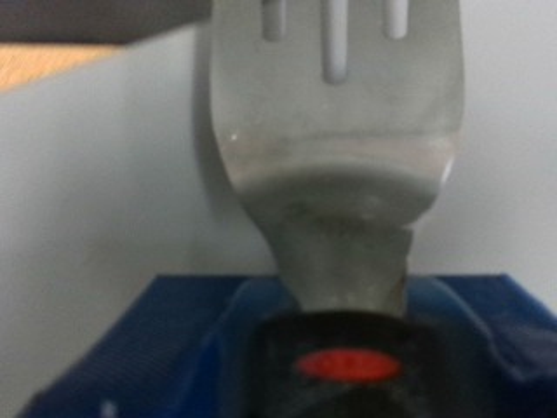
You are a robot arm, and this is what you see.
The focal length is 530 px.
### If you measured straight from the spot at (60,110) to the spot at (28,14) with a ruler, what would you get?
It's about 33.2 cm.

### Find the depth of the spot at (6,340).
10.1 cm from the camera.

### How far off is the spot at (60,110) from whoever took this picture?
About 11.5 cm.

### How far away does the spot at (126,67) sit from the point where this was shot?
Around 11.6 cm.

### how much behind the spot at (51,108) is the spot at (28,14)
Just about 27.6 cm.

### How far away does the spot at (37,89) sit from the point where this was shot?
Approximately 11.5 cm.

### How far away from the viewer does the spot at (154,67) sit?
Around 11.6 cm.

